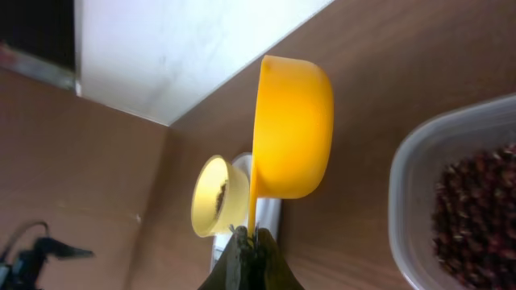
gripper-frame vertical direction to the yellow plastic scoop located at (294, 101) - up
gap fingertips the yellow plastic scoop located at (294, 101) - 5.9 cm
